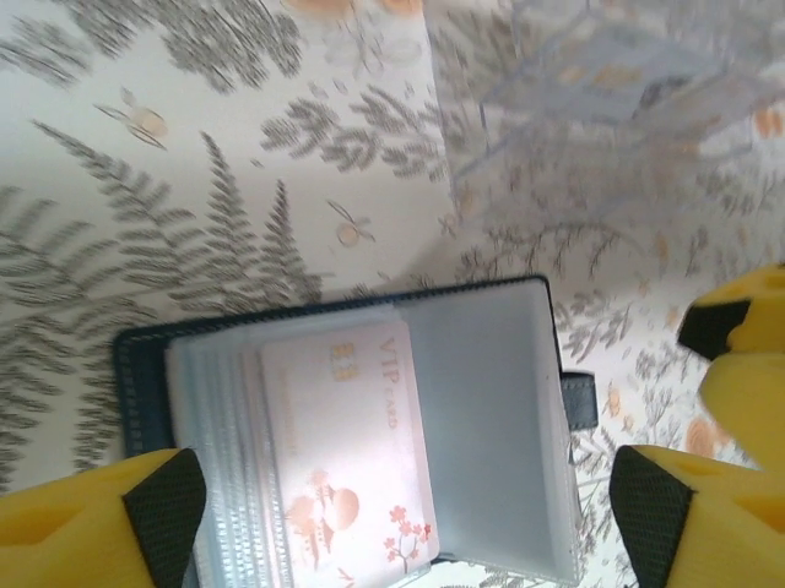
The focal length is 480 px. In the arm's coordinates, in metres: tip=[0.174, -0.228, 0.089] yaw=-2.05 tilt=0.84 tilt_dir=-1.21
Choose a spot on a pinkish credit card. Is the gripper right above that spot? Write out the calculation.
Pinkish credit card: at (350, 453)
Going straight down, the gripper lands at: (281, 432)
Gap right in the image ≈ 0.024 m
Gap up in the image ≈ -0.009 m
Image right, in the arm's axes = (cos(yaw), sin(yaw)) = (cos(-2.05), sin(-2.05)) = (-0.461, -0.887)
Image up, in the arm's axes = (-sin(yaw), cos(yaw)) = (0.887, -0.461)
Move = gap right × image right + gap up × image up = 0.024 × (-0.461, -0.887) + (-0.009) × (0.887, -0.461) = (-0.019, -0.017) m
Goal = tip + move = (0.174, -0.228) + (-0.019, -0.017) = (0.155, -0.245) m
Length of the move = √((-0.019)² + (-0.017)²) = 0.025 m
Lined up (within 0.02 m)? 0.025 ≥ 0.02, so no
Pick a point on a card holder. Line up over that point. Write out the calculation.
Card holder: at (491, 404)
Going straight down, the gripper lands at: (281, 432)
Gap right in the image ≈ 0.063 m
Gap up in the image ≈ 0.005 m
Image right, in the arm's axes = (cos(yaw), sin(yaw)) = (cos(-2.05), sin(-2.05)) = (-0.461, -0.887)
Image up, in the arm's axes = (-sin(yaw), cos(yaw)) = (0.887, -0.461)
Move = gap right × image right + gap up × image up = 0.063 × (-0.461, -0.887) + 0.005 × (0.887, -0.461) = (-0.025, -0.058) m
Goal = tip + move = (0.174, -0.228) + (-0.025, -0.058) = (0.149, -0.286) m
Length of the move = √((-0.025)² + (-0.058)²) = 0.063 m
Already lined up (within 0.02 m)? 0.063 ≥ 0.02, so no
